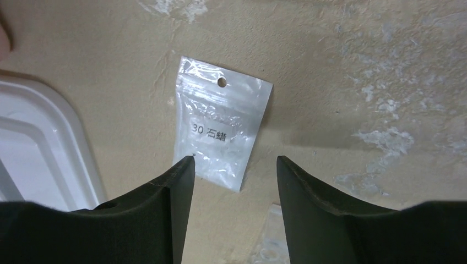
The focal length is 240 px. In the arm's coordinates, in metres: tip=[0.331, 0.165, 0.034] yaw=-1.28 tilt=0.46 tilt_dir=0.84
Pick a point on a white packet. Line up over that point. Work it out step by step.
White packet: pixel (222, 96)
Spot straight below the gripper: (242, 145)
Error right in the picture ≈ -0.014 m
Error up in the picture ≈ 0.034 m
Picture right, in the arm's axes = (cos(yaw), sin(yaw)) = (cos(-1.28), sin(-1.28)) = (0.287, -0.958)
Picture up, in the arm's axes = (-sin(yaw), cos(yaw)) = (0.958, 0.287)
Move = error right * picture right + error up * picture up = -0.014 * (0.287, -0.958) + 0.034 * (0.958, 0.287) = (0.029, 0.023) m
Goal = tip + move = (0.331, 0.165) + (0.029, 0.023) = (0.360, 0.188) m
Distance to move = sqrt(0.029^2 + 0.023^2) = 0.037 m
Lined up already (within 0.02 m)? 0.037 >= 0.02, so no
